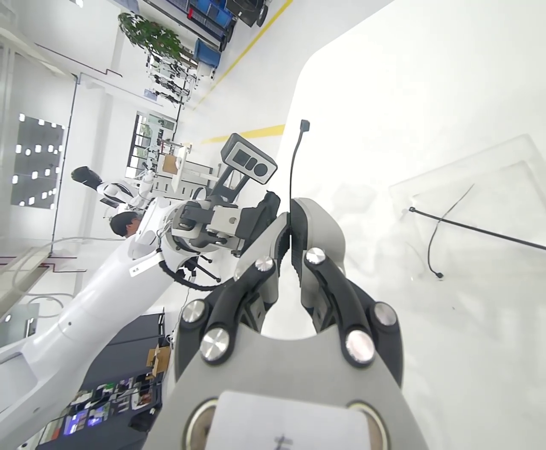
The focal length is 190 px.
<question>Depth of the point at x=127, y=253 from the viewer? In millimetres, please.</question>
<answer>Approximately 276 mm</answer>
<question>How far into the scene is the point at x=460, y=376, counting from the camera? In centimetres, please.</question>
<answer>Approximately 15.4 cm</answer>
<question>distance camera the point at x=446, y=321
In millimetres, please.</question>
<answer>Approximately 168 mm</answer>
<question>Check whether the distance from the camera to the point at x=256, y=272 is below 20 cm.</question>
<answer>Yes</answer>
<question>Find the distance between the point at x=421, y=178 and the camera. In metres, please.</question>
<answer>Approximately 0.204 m</answer>
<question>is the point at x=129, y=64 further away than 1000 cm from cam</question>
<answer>No</answer>
